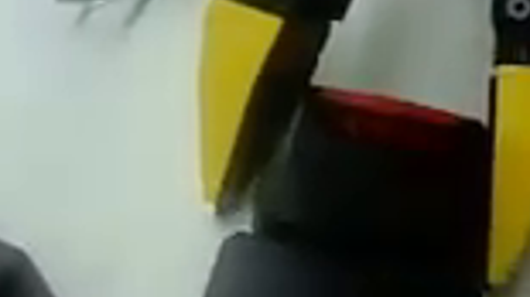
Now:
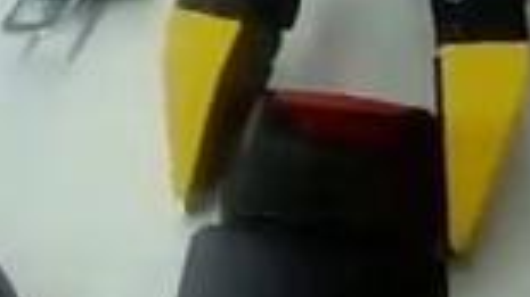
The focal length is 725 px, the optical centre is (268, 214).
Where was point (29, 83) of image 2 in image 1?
[81, 51]
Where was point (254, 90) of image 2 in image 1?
[297, 88]
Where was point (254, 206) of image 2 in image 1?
[289, 213]
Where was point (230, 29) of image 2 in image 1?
[271, 25]
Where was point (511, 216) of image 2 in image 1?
out of view
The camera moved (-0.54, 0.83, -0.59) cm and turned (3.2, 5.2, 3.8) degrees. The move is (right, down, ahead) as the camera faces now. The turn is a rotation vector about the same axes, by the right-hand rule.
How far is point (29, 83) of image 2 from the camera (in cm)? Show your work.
In image 1: (81, 51)
Lens distortion: too large to triangulate
Depth ≈ 22.5 cm
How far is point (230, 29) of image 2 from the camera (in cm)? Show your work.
In image 1: (271, 25)
Lens distortion: too large to triangulate
Depth ≈ 17.8 cm
